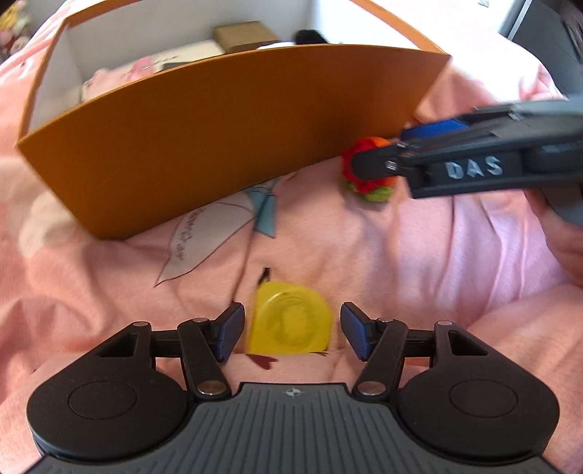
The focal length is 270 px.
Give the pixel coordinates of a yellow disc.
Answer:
(292, 321)

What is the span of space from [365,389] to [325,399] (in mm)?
11

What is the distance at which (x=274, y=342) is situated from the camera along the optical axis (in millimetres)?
131

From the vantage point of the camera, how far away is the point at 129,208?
0.444 feet

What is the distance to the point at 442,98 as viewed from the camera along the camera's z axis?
0.236 m

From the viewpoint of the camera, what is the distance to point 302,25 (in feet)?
0.885

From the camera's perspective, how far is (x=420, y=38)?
0.177m

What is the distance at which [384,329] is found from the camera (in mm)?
96

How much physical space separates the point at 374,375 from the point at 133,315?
13.5 centimetres

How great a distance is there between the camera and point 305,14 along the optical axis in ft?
0.832

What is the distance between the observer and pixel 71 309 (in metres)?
0.118

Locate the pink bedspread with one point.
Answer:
(419,255)

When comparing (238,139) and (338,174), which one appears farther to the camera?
(338,174)

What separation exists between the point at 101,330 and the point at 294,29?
1.233 feet

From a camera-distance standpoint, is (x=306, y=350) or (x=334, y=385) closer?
(x=334, y=385)

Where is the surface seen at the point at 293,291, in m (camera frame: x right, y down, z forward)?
(0.000, 0.025, 0.141)

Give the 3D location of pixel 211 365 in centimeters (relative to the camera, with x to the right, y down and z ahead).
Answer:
(-2.3, 3.5, 7.0)

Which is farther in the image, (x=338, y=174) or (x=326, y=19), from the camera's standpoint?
(x=326, y=19)

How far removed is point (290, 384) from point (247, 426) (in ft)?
0.058
